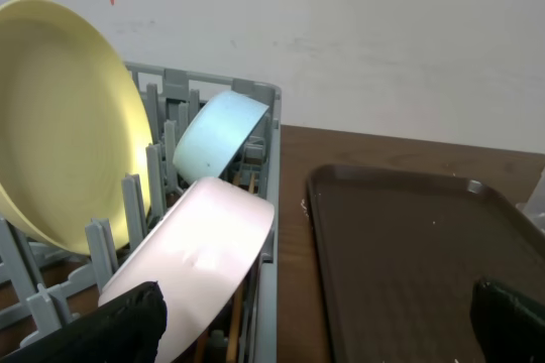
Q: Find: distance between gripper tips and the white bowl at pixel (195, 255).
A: Approx. 0.089 m
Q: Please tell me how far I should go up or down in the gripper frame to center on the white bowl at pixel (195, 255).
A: Down 0.032 m
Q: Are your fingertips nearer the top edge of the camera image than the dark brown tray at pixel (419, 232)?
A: No
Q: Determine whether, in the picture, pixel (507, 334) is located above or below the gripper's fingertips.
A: Below
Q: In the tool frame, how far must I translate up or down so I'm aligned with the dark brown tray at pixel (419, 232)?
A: Down 0.157 m
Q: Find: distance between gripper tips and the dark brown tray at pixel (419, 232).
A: Approx. 0.329 m
